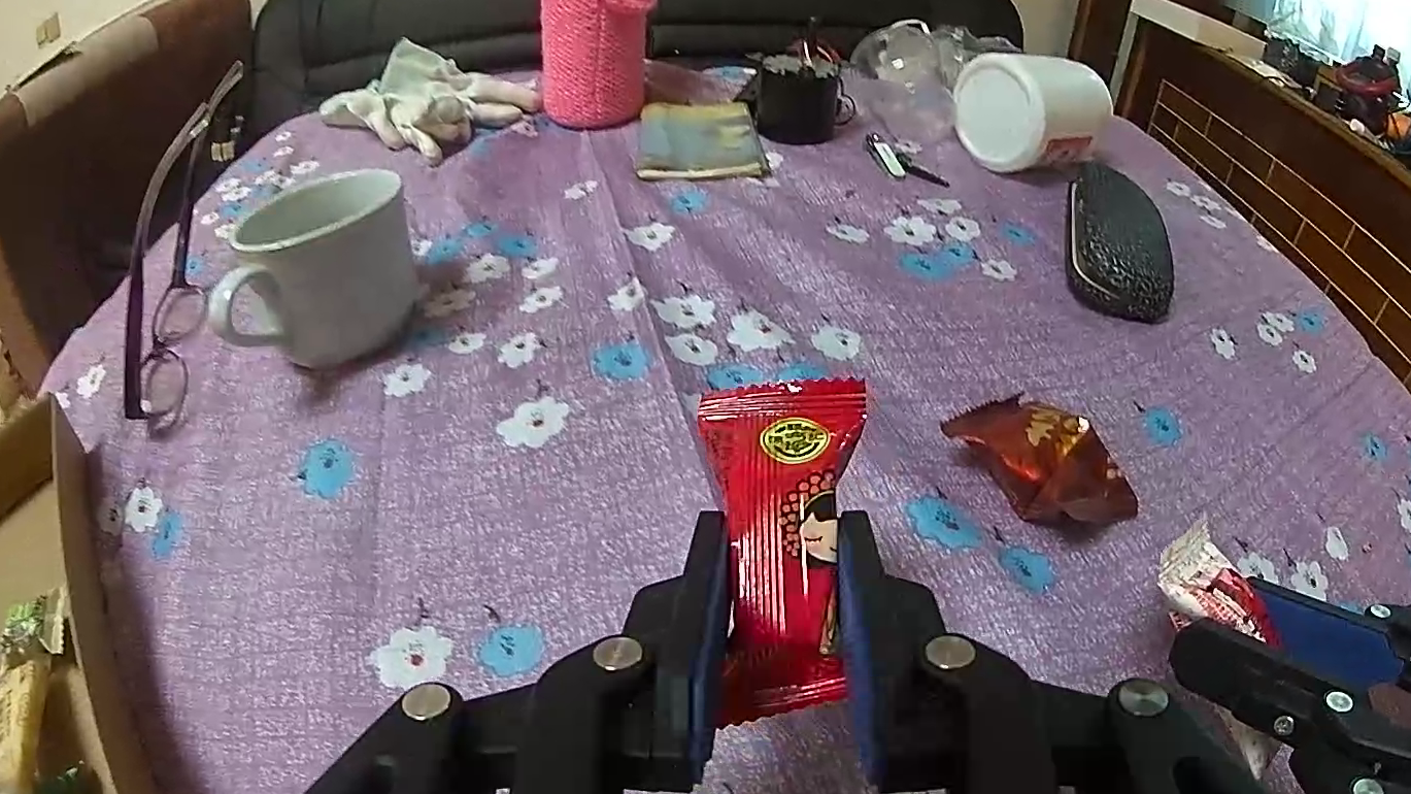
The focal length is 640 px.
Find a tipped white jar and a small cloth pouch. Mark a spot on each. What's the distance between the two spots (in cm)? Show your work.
Tipped white jar: pixel (1030, 107), depth: about 38.2 cm
Small cloth pouch: pixel (701, 138), depth: about 41.8 cm
Difference across the image: about 22.5 cm
Depth difference = 41.8 - 38.2 = 3.6 cm
Distance = sqrt(difference across the image^2 + depth difference^2) = sqrt(22.5^2 + 3.6^2) = 22.8 cm
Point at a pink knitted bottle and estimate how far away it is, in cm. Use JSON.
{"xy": [593, 20], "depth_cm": 38.2}
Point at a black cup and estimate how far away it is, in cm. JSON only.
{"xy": [799, 93], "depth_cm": 42.1}
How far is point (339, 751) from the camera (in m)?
0.12
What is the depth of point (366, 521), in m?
0.18
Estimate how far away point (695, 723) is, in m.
0.07
